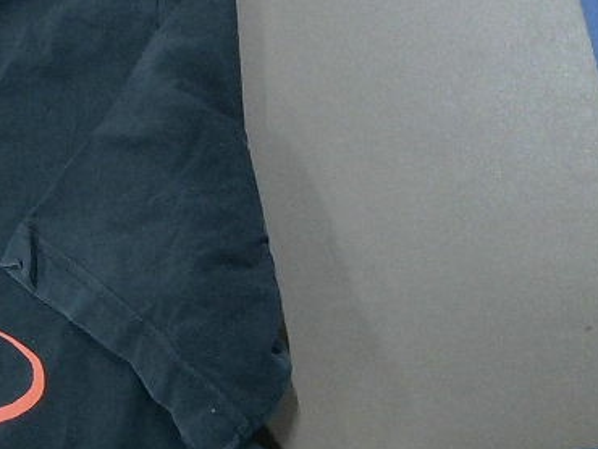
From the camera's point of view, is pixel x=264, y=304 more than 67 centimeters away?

no

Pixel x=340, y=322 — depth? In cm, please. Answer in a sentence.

The camera is separated from pixel x=340, y=322 by 33.7 centimeters.

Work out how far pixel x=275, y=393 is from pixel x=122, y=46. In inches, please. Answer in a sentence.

As the crow flies, pixel x=275, y=393 to pixel x=122, y=46 is 8.6 inches.

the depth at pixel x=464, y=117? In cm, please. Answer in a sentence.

Relative to the camera, pixel x=464, y=117 sits at a depth of 35.1 centimeters.

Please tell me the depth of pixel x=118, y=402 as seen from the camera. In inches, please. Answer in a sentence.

The camera sees pixel x=118, y=402 at a depth of 13.8 inches.

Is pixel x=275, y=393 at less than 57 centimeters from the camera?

yes

